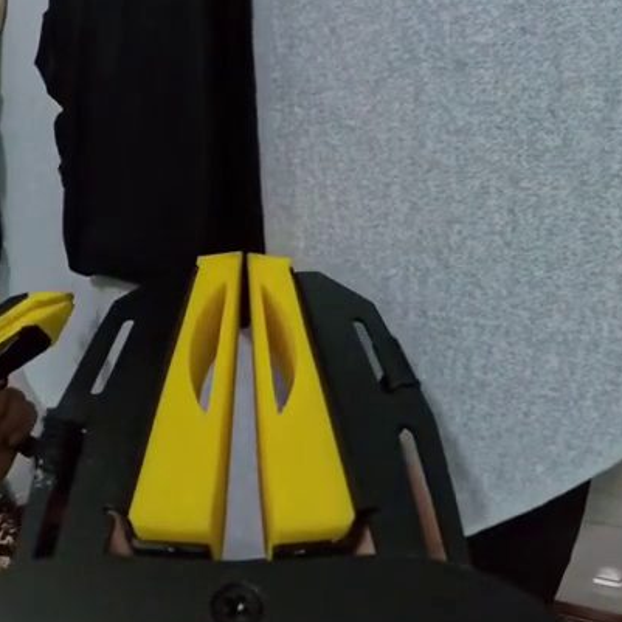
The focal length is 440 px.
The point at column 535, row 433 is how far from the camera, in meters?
The depth is 0.139 m.

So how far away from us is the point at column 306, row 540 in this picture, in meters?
The camera is 0.063 m from the point at column 306, row 540.

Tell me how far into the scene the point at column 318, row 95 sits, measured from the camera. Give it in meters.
The depth is 0.165 m.

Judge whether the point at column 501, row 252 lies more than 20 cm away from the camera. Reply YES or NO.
NO

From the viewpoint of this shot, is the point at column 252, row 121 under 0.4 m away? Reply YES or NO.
YES

